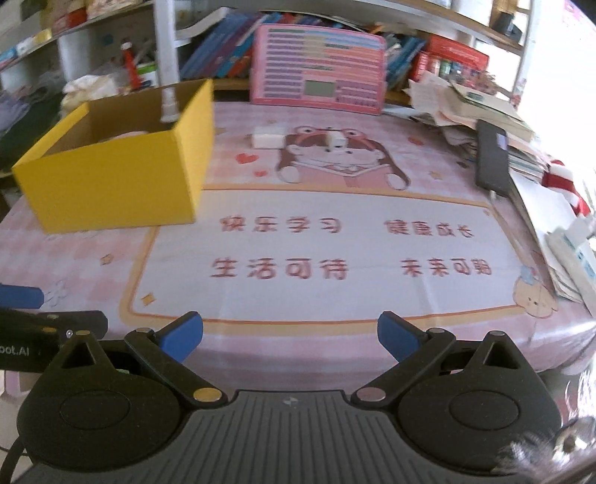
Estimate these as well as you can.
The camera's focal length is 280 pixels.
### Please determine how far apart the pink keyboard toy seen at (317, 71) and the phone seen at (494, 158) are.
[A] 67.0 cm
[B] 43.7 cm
B

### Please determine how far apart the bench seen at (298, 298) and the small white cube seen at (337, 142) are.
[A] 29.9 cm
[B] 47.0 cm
A

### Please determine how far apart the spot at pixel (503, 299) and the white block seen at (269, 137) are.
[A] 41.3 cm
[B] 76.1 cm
A

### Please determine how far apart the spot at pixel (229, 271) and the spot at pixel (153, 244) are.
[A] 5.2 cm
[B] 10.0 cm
B

